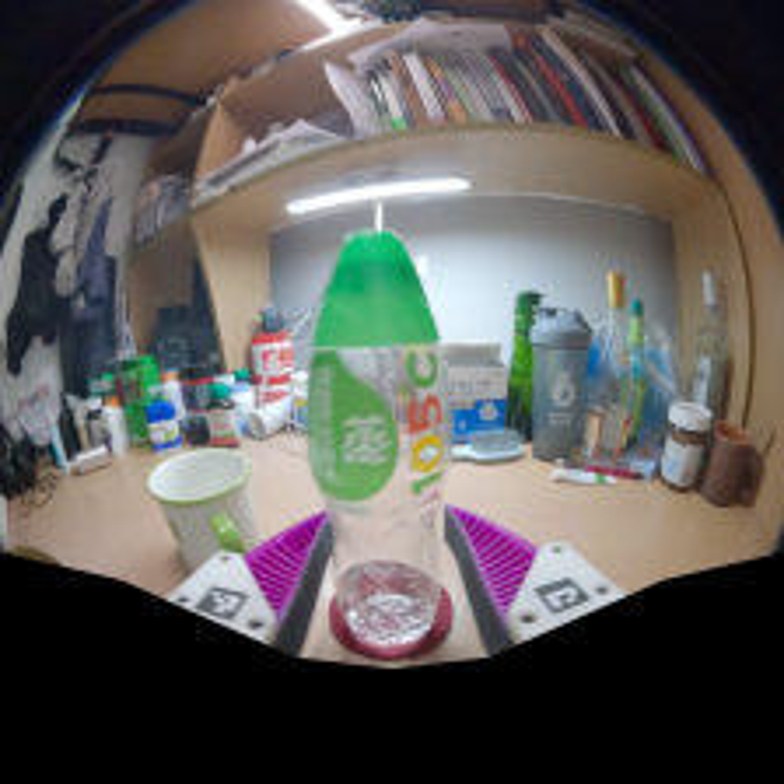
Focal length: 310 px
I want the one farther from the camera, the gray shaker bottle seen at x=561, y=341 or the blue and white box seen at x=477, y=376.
The blue and white box.
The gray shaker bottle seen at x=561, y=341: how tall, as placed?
20.4 cm.
